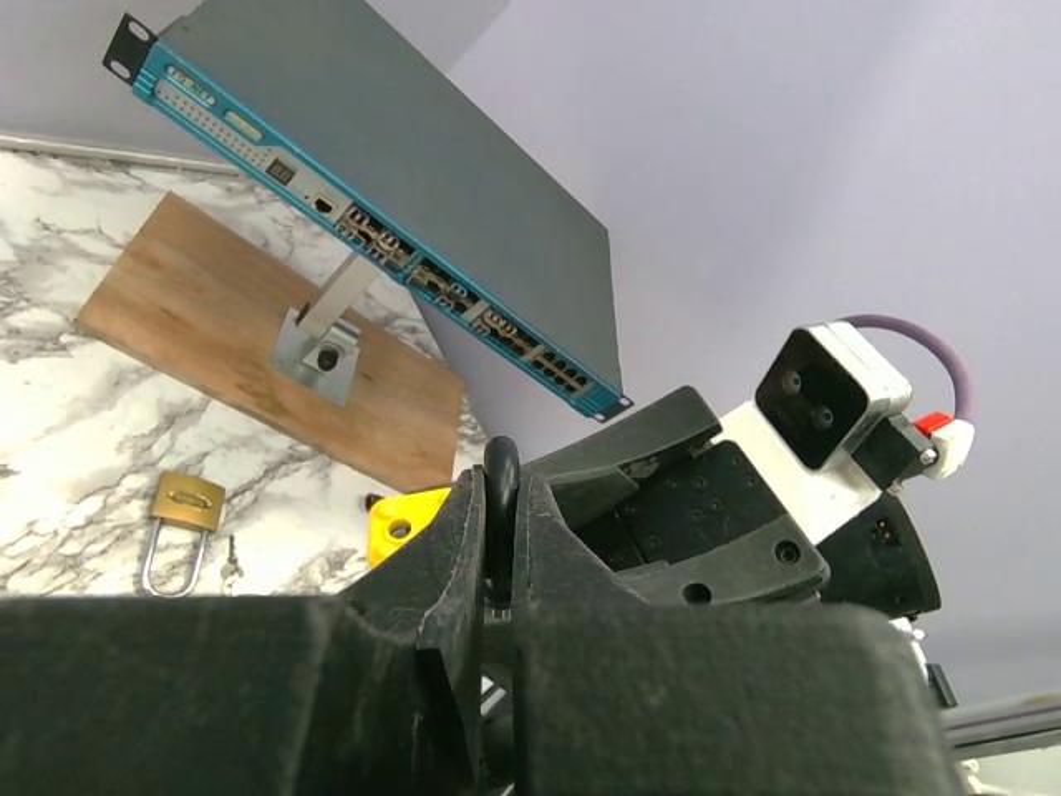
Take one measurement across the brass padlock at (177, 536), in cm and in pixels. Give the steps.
Real size ≈ 4.5 cm
Endpoints: (153, 530), (205, 544)
Size in pixels = √((205 - 153)² + (544 - 530)²) = 54 px
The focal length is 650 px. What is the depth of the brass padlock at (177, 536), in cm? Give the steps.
Depth = focal length × real size / size in pixels = 650 × 4.5 / 54 = 54.2 cm
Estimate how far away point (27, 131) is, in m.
0.647
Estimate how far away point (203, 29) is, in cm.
43.3
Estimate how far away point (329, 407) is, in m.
0.755
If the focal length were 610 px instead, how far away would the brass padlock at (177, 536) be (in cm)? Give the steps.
Depth = focal length × real size / size in pixels = 610 × 4.5 / 54 = 50.8 cm
